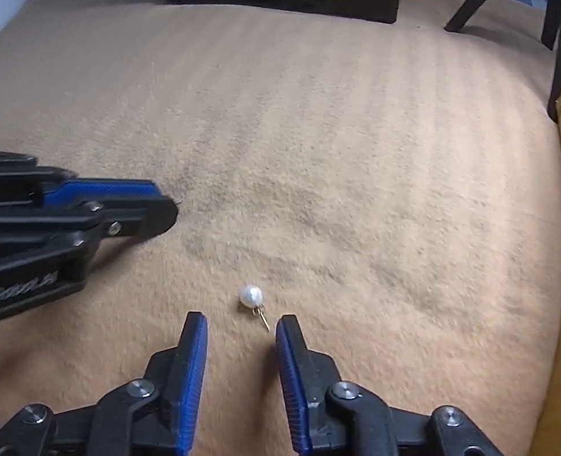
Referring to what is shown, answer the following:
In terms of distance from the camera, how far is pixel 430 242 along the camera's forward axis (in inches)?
5.89

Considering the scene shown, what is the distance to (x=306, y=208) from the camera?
0.530 ft

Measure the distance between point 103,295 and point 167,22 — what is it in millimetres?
250

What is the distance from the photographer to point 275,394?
12.2 cm

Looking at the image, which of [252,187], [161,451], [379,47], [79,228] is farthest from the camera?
[379,47]

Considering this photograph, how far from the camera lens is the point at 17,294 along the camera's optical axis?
0.08 m

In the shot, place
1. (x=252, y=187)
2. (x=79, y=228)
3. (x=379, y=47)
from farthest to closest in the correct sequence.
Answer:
(x=379, y=47)
(x=252, y=187)
(x=79, y=228)

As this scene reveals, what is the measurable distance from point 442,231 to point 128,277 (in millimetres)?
146

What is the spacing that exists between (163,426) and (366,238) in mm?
115

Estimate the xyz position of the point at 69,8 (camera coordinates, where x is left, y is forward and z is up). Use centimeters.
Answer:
(25.6, 32.1, 28.3)

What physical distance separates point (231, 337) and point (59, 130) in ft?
0.62

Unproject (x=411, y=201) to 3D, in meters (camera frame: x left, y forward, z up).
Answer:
(-0.063, 0.161, 0.012)

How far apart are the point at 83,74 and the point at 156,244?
0.19 m

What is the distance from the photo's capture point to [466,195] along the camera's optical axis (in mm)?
161

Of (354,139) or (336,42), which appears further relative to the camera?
(336,42)

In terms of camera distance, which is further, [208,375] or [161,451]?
[208,375]

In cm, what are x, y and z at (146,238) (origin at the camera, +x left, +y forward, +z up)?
(6.2, 15.7, -0.5)

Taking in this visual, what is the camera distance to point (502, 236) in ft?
0.49

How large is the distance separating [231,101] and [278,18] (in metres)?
0.11

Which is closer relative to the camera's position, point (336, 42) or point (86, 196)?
point (86, 196)

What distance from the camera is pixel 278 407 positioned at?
119 millimetres

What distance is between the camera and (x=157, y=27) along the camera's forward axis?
0.862 ft

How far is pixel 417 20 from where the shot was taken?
252 millimetres
